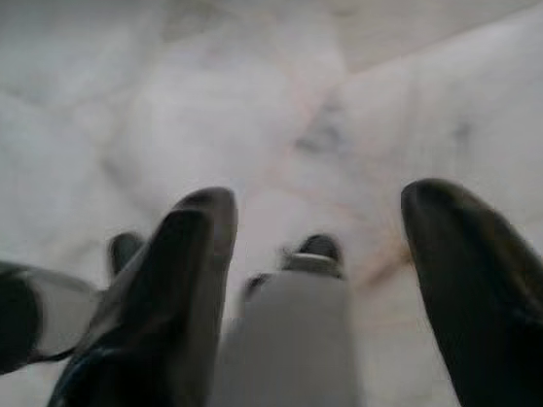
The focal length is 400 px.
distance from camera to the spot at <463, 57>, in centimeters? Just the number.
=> 58.7
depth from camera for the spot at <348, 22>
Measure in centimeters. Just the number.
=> 61.1
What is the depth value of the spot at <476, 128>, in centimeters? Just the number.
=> 58.7
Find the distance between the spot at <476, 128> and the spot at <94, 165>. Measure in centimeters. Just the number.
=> 63.7
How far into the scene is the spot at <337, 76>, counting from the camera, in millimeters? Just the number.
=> 614
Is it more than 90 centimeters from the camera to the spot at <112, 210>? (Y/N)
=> N
